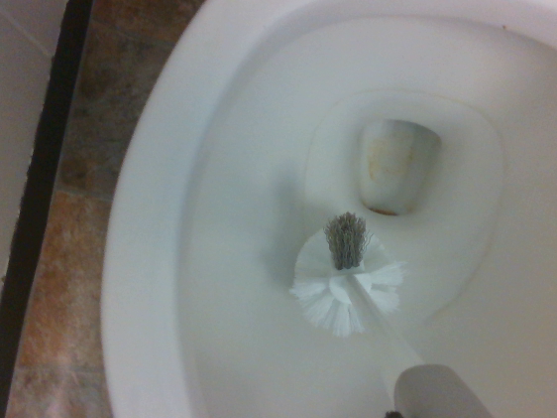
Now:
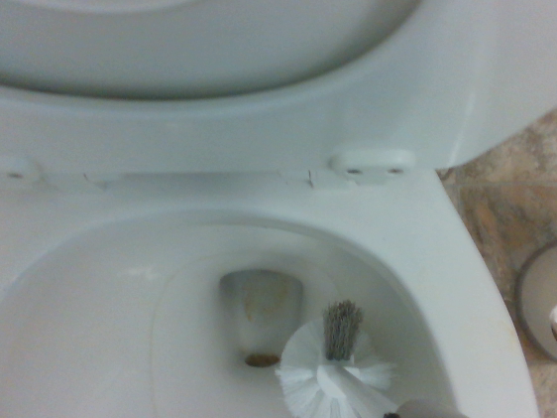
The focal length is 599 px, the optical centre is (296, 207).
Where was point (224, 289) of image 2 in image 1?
[357, 140]
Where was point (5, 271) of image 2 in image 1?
[264, 10]
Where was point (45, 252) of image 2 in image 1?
[302, 1]
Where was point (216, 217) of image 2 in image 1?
[463, 4]
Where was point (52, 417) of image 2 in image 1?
[238, 188]
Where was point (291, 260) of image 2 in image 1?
[451, 109]
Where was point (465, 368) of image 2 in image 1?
out of view
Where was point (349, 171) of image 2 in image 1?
out of view
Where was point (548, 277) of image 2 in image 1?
out of view
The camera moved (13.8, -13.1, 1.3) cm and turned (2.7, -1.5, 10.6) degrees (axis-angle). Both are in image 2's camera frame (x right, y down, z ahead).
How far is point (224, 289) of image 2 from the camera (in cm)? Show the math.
Same point in image 1: (357, 140)
Lens distortion: small
With the camera's turn undone = (357, 140) rotated by (-2.7, 1.5, -10.6) degrees = (362, 157)
Shift in x = 362 - 224 = 138 px
Pixels from centre = 362 - 296 = 66 px
Depth = (focal length * move right - pixels from centre * move ahead) / shift = (599 * 13.8 - 66 * 1.3) / 138 = (8266.2 - 85.8) / 138 = 8180.4 / 138 = 59.3 cm
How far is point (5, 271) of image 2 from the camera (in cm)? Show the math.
Same point in image 1: (264, 10)
Lens distortion: small
With the camera's turn undone = (264, 10) rotated by (-2.7, 1.5, -10.6) degrees = (247, 49)
Shift in x = 247 - 5 = 242 px
Pixels from centre = 247 - 296 = -49 px
Depth = (focal length * move right - pixels from centre * move ahead) / shift = (599 * 13.8 - (-49) * 1.3) / 242 = (8266.2 - (-63.7)) / 242 = 8329.9 / 242 = 34.4 cm
